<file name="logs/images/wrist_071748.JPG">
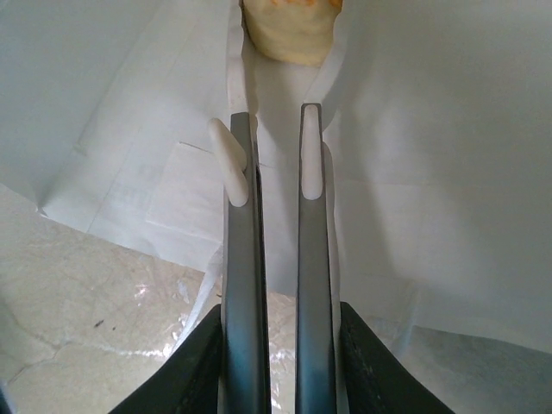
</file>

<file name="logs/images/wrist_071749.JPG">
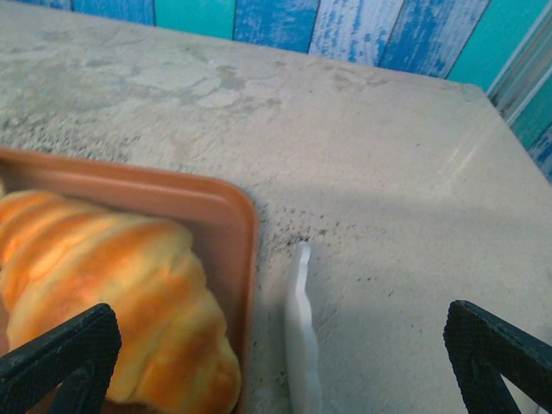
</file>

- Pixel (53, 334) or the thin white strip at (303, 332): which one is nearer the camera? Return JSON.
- {"value": "pixel (53, 334)"}
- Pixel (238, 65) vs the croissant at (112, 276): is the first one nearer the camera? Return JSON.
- {"value": false}
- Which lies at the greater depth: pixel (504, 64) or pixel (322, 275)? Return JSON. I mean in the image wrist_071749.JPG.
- {"value": "pixel (504, 64)"}
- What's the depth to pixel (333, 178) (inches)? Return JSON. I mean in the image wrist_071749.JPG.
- {"value_in": 10.3}
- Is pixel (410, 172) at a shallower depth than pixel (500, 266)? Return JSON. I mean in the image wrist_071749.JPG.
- {"value": false}
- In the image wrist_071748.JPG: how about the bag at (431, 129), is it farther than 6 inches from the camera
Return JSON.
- {"value": true}
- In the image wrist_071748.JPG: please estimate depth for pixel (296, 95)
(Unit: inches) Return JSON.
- {"value_in": 7.6}
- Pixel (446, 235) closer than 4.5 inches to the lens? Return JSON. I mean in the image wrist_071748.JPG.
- {"value": false}
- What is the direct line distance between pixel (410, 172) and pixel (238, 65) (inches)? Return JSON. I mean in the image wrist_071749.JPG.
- {"value_in": 8.2}
